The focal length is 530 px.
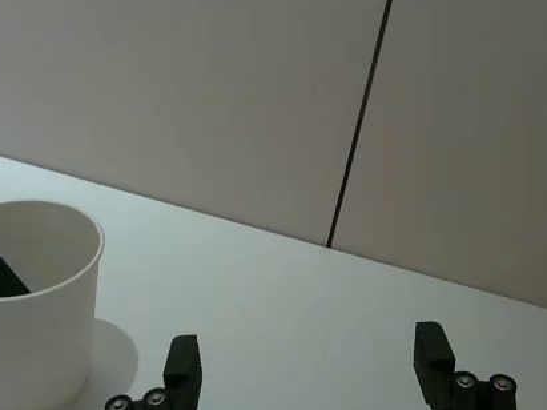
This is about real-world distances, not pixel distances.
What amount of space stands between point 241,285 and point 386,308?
12.8 cm

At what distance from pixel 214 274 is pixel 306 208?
10.7 cm

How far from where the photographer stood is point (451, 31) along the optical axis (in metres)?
0.379

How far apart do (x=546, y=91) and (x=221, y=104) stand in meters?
0.264

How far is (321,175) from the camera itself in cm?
47.4

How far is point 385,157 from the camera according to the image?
0.448 m

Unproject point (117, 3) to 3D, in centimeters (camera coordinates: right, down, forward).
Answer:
(-13.1, -17.0, 44.0)

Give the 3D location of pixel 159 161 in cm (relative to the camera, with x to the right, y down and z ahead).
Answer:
(-11.1, -4.2, 51.4)

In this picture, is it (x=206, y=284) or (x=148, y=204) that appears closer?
(x=206, y=284)

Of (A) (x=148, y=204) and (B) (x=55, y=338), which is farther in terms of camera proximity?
(A) (x=148, y=204)

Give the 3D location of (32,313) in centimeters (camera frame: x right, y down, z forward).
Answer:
(-12.0, 5.4, 26.7)

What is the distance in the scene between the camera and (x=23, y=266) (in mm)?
335

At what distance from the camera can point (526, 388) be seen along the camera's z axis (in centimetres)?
40.5

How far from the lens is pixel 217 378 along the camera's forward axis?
1.229 ft

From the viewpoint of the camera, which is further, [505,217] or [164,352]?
[505,217]

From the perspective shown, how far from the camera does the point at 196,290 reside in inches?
17.41

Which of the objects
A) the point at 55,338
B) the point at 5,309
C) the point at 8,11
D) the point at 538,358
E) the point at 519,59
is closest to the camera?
the point at 5,309

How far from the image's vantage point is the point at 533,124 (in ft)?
1.303

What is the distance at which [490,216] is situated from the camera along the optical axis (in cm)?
44.9

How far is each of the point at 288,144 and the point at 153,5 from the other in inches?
6.36

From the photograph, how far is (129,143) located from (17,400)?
0.870 feet

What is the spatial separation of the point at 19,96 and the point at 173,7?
0.196 meters

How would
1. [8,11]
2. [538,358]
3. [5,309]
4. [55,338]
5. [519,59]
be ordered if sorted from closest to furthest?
[5,309], [55,338], [519,59], [538,358], [8,11]
